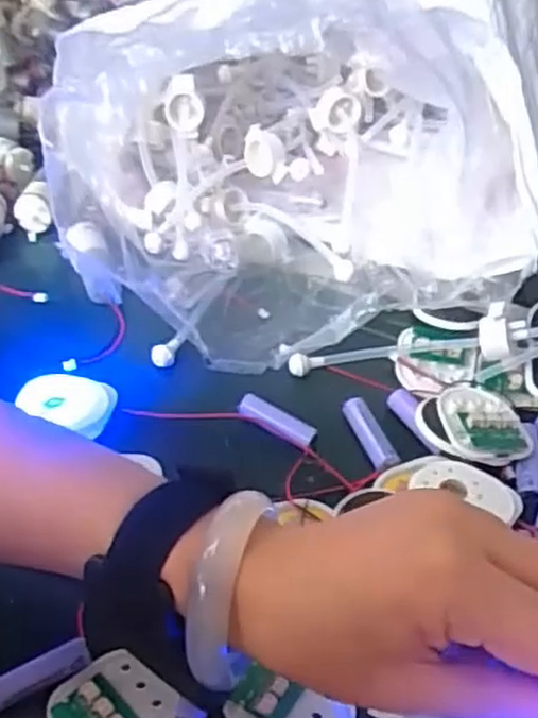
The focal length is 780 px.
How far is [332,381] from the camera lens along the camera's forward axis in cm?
51.3

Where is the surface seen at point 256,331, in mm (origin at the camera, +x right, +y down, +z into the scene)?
(-9, -15, 532)

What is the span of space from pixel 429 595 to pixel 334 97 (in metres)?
0.47

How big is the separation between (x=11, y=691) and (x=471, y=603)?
227 mm

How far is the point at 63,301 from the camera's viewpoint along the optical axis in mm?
550

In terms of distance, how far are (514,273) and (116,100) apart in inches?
10.83

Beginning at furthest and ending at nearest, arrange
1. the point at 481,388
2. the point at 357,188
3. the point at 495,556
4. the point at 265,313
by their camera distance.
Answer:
the point at 357,188 > the point at 265,313 > the point at 481,388 > the point at 495,556

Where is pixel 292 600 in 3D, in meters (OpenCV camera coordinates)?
(0.007, 0.075, 0.236)

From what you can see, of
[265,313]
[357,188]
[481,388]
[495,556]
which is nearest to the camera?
[495,556]

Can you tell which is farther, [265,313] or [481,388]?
[265,313]

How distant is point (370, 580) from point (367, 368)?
0.30 metres

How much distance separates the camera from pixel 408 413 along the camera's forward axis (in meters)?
0.48

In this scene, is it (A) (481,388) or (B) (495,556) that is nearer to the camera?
(B) (495,556)

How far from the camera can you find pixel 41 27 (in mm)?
812

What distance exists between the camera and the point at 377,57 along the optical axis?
1.806ft

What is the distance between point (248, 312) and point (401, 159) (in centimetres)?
17.4

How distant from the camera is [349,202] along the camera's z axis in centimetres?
60.7

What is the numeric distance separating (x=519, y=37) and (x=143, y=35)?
0.24 meters

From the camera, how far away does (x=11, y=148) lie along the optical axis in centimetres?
64.4

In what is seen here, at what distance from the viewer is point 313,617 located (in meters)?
0.23

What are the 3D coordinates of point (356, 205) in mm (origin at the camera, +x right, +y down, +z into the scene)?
(63, -108, 605)

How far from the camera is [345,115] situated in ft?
2.01
